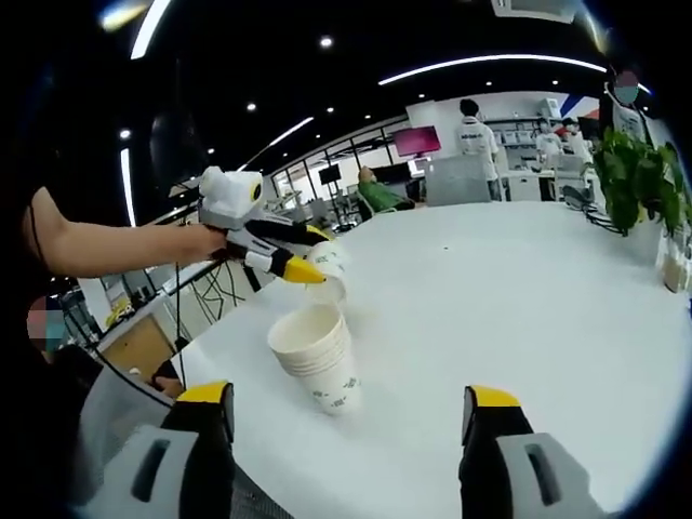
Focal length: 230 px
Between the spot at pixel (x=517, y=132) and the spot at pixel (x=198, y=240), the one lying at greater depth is the spot at pixel (x=517, y=132).
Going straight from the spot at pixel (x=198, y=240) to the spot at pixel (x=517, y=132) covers 5.34 metres.
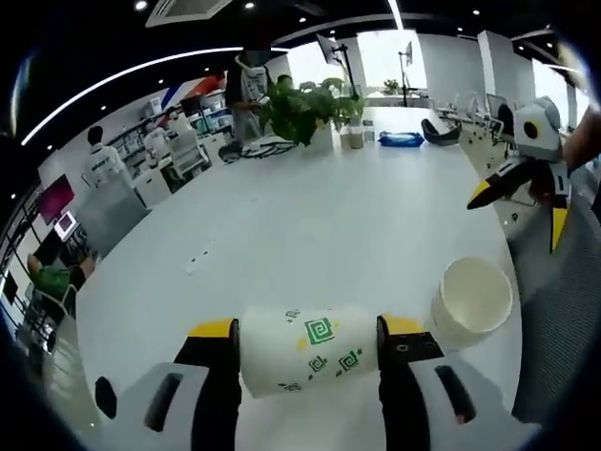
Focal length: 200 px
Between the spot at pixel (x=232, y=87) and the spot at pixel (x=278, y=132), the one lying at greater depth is the spot at pixel (x=232, y=87).
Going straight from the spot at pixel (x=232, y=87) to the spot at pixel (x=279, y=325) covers 1.57 metres.
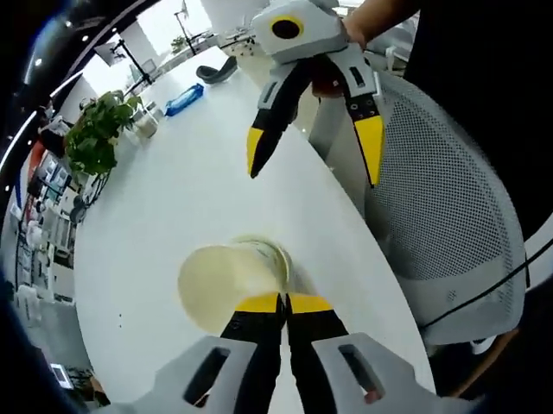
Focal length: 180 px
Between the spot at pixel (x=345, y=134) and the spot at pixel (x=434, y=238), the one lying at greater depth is the spot at pixel (x=345, y=134).
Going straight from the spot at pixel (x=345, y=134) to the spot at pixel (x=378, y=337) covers 0.33 metres.
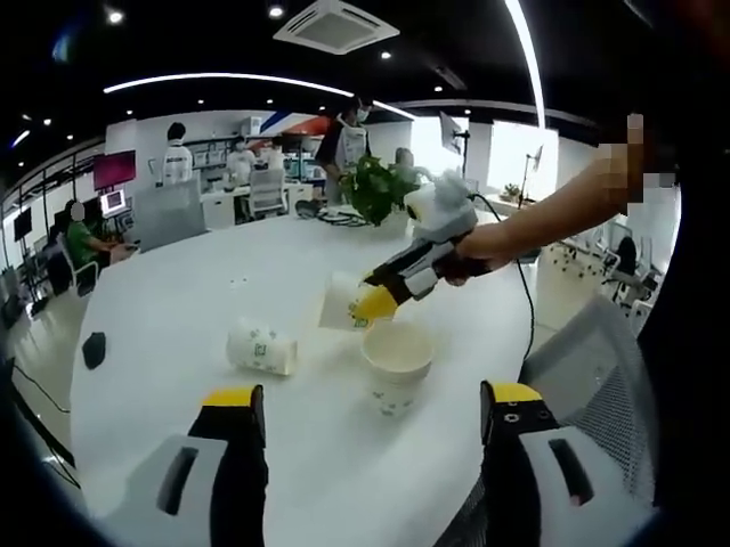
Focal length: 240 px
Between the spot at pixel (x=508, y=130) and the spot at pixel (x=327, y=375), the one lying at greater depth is the spot at pixel (x=508, y=130).
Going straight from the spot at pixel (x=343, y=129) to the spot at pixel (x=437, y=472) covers 1.84 metres.
